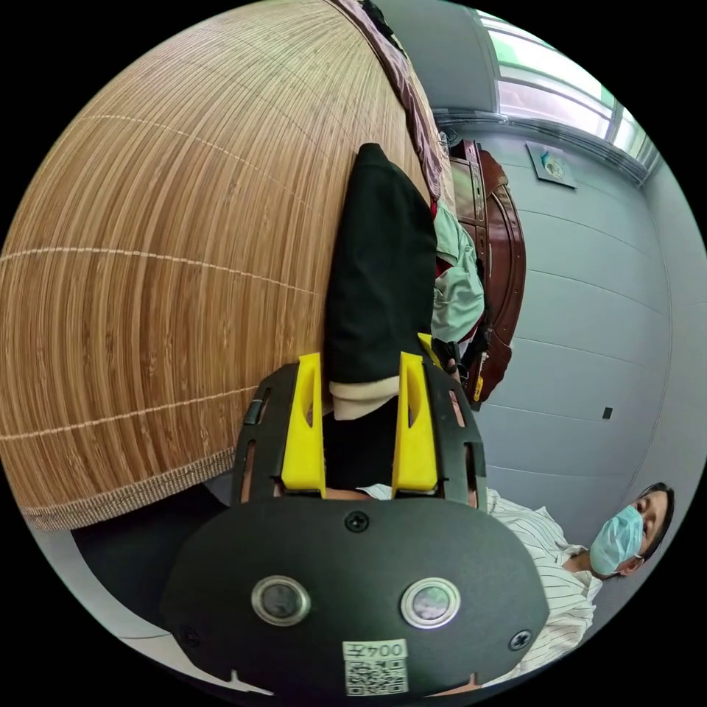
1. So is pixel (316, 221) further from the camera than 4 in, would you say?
Yes
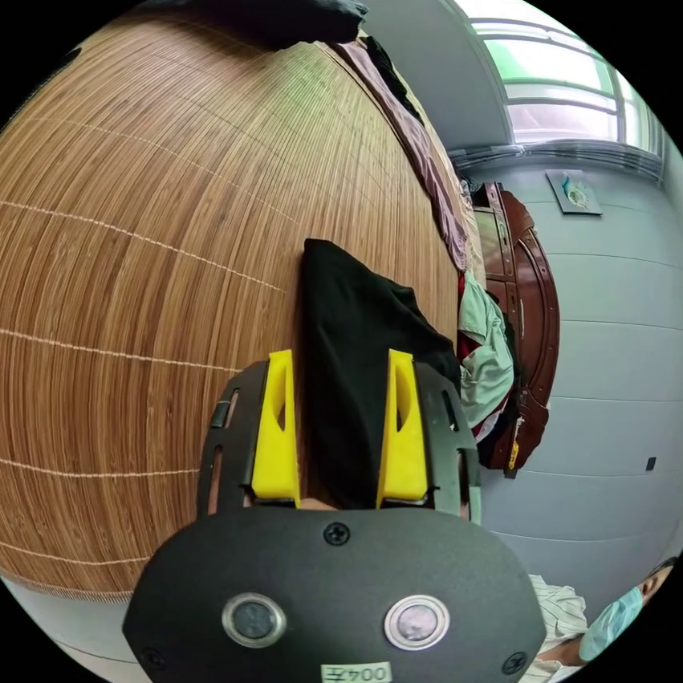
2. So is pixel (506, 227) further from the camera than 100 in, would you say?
No
